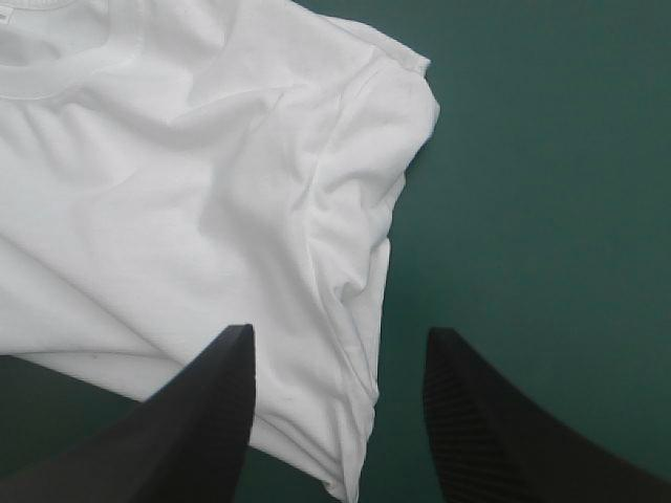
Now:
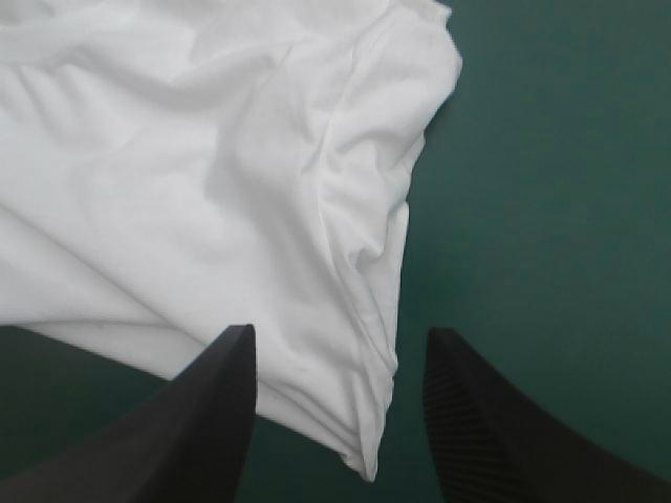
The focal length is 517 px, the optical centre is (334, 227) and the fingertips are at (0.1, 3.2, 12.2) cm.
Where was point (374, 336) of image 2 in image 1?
[357, 366]
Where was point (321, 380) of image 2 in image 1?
[306, 409]
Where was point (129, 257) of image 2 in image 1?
[127, 289]
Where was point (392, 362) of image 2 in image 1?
[373, 391]
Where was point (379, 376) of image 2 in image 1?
[360, 405]
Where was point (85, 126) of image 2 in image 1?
[86, 162]
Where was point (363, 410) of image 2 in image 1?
[346, 438]
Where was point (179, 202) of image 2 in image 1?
[175, 236]
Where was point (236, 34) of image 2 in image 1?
[232, 78]
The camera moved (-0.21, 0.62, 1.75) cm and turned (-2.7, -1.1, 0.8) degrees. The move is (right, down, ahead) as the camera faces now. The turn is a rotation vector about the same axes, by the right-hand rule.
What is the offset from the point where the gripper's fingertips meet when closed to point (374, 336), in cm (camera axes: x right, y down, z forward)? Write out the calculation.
Match in image 1: (357, 366)
Lens distortion: small
Corrected for the turn = (357, 366) rotated by (2.7, 1.1, -0.8) degrees = (368, 340)
Shift in x = 368 - 374 = -6 px, too small to triangulate
Depth by eye ≈ 28.5 cm
Right of the camera = (x - centre x) * depth / focal length = (374 - 334) * 28.5 / 517 = 2.2 cm
Down from the camera = (y - centre y) * depth / focal length = (336 - 227) * 28.5 / 517 = 6.0 cm
From the fingertips = (right, down, depth) - fingertips = (2.2, 6.0, 28.5) - (0.1, 3.2, 12.2) = (2.1, 2.8, 16.3) cm
Between the fingers? no
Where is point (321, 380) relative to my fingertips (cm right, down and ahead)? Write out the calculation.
Match in image 1: (306, 409)
Lens distortion: small
Corrected for the turn = (306, 409) rotated by (2.7, 1.1, -0.8) degrees = (319, 382)
Shift in x = 319 - 321 = -2 px, too small to triangulate
Depth by eye ≈ 28.7 cm
Right of the camera = (x - centre x) * depth / focal length = (321 - 334) * 28.7 / 517 = -0.7 cm
Down from the camera = (y - centre y) * depth / focal length = (380 - 227) * 28.7 / 517 = 8.5 cm
From the fingertips = (right, down, depth) - fingertips = (-0.7, 8.5, 28.7) - (0.1, 3.2, 12.2) = (-0.8, 5.3, 16.5) cm
Between the fingers? no
